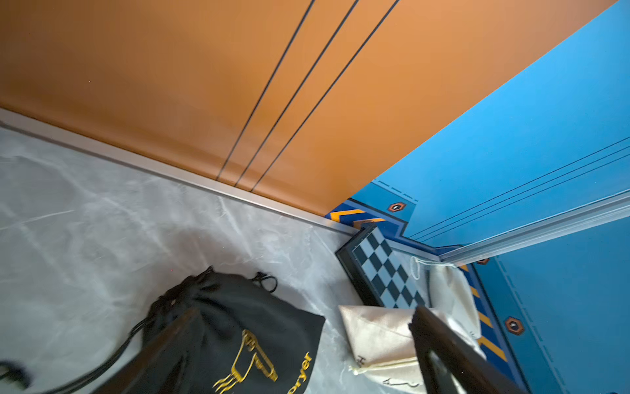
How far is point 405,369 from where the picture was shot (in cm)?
34.6

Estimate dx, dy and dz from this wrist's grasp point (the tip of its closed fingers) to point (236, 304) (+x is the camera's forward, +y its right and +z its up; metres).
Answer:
(0.167, -0.086, -0.072)

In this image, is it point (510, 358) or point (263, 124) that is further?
point (510, 358)

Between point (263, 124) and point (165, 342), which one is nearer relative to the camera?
point (165, 342)

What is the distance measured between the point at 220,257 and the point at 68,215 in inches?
7.49

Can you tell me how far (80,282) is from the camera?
0.832 ft

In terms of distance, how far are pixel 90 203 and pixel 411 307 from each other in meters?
0.63

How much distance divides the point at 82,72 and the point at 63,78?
0.03 metres

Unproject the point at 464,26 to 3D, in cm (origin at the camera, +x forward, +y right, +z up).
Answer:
(25.3, 17.9, 17.9)

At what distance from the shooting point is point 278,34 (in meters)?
0.25

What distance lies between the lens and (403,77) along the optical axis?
297mm

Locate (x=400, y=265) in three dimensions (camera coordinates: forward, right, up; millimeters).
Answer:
(577, 240, -175)

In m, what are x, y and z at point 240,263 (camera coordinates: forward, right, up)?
(0.372, -0.115, -0.110)

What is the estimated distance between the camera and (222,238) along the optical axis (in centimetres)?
37.4

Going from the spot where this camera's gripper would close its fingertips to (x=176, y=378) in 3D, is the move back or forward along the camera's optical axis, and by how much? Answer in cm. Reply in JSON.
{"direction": "back", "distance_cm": 1.7}

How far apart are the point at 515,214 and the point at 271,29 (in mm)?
777

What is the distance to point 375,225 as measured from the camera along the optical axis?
1.970ft

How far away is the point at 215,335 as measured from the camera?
0.23 metres

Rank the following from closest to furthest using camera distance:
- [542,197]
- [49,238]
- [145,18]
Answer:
[145,18], [49,238], [542,197]

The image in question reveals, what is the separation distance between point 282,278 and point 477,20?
436 millimetres

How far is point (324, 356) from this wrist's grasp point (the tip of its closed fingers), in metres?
0.36

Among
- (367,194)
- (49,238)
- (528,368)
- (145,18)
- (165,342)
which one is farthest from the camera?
(528,368)

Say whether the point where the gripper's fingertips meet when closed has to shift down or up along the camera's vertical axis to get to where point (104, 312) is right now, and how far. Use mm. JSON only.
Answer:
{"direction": "down", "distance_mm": 78}

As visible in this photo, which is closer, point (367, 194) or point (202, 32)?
point (202, 32)

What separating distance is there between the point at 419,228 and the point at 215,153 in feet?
1.97

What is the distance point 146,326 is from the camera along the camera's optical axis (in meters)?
0.23

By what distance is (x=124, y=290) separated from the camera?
273 mm
